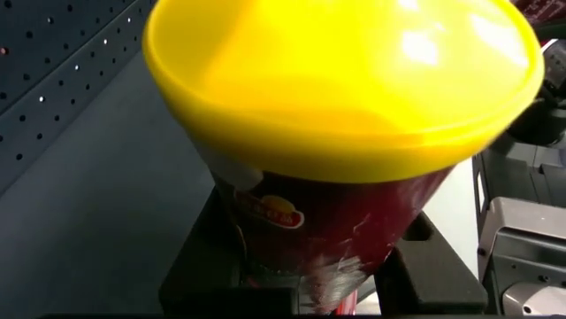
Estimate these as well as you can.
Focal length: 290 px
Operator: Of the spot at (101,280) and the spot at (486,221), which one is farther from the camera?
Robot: spot at (486,221)
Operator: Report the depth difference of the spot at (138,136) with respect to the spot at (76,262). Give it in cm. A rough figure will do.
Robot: 8
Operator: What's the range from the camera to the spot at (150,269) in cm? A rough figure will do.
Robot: 22
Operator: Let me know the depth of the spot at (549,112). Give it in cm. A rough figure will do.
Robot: 40
